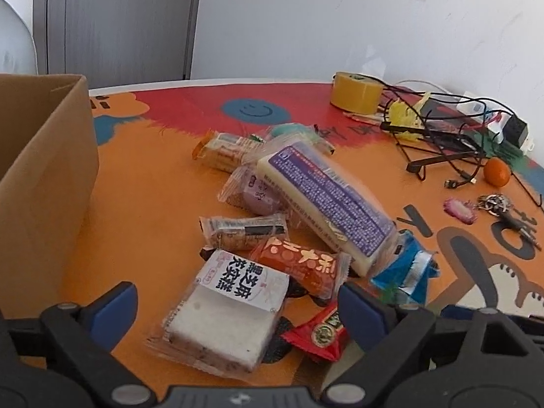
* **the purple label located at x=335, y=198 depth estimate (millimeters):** 257
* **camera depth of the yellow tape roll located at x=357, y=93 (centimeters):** 52.4
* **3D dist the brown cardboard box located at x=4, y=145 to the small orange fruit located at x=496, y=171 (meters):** 0.563
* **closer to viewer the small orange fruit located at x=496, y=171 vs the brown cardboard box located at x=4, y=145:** brown cardboard box
